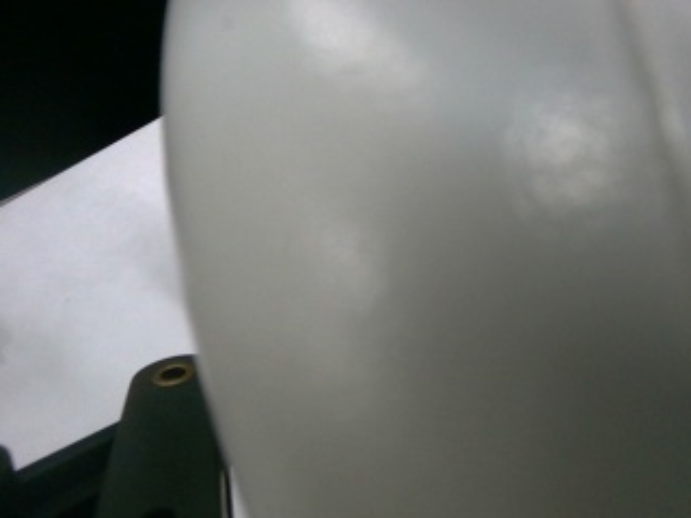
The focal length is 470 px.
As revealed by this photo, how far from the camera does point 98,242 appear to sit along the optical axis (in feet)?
1.422

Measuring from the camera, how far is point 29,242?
43.8 cm

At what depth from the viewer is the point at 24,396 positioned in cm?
34.1

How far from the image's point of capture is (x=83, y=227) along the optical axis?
0.447m

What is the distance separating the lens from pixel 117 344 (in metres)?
0.363

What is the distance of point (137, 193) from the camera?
1.556 feet

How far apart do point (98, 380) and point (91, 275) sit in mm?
105

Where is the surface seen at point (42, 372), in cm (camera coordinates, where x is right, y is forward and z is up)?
(-21.6, 35.2, -8.1)

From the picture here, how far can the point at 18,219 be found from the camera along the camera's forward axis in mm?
459

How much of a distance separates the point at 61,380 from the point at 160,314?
0.256ft

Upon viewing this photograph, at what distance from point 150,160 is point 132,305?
0.189 m

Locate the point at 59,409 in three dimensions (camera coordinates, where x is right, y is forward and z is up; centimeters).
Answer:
(-19.3, 33.2, -10.2)

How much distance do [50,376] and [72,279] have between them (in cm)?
9.1

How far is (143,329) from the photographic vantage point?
1.214ft

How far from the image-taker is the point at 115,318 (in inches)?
14.92

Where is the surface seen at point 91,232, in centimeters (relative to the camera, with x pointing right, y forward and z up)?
(-22.9, 44.3, 2.5)
